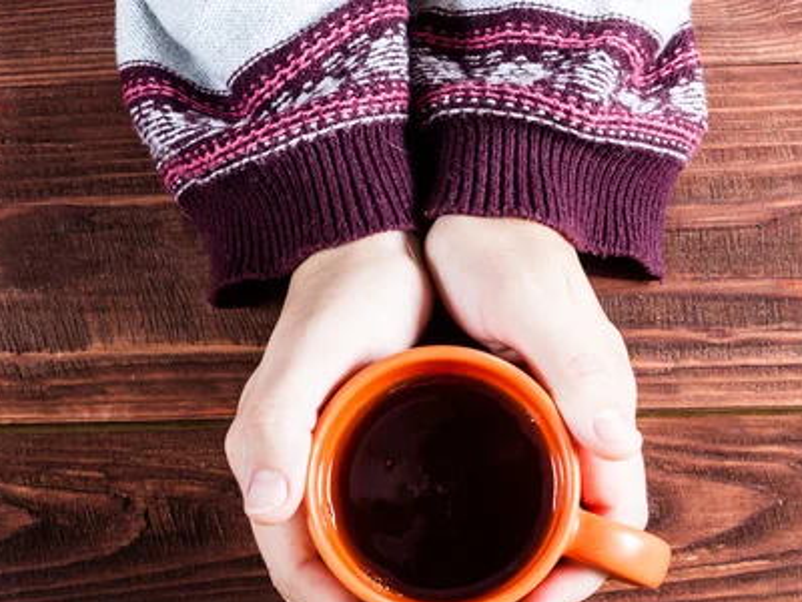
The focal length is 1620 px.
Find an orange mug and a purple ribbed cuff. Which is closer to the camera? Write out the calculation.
Orange mug: at (566, 490), depth ~ 51.8 cm
Purple ribbed cuff: at (550, 185), depth ~ 58.6 cm
Depths: 51.8 < 58.6
Closer: orange mug
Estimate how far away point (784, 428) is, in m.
0.631
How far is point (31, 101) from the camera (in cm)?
65.0
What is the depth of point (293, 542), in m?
0.569
